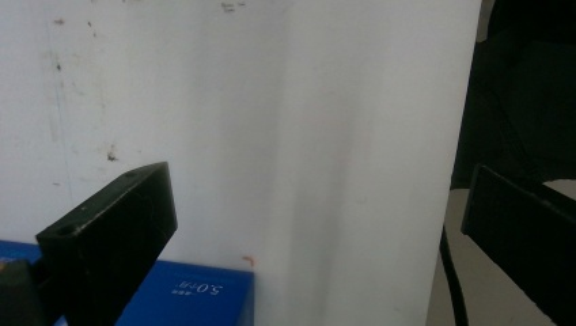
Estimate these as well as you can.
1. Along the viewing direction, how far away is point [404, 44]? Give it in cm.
19.2 centimetres
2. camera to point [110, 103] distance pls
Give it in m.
0.221 metres
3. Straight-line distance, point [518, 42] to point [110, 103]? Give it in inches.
15.7 inches
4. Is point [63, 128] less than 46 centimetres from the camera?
Yes
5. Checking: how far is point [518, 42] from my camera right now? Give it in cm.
31.2 centimetres
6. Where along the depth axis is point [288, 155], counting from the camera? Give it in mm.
216 millimetres
